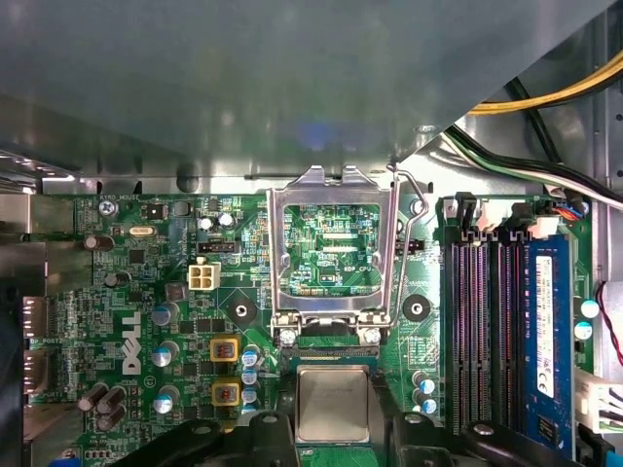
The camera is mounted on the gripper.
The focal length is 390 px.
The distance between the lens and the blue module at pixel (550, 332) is 14.5 centimetres.
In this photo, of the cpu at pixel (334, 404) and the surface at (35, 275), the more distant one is the cpu at pixel (334, 404).
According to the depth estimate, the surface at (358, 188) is 13.7 centimetres from the camera.
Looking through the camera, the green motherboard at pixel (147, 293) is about 16.3 centimetres away.
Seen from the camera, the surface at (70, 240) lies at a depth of 15.8 centimetres.
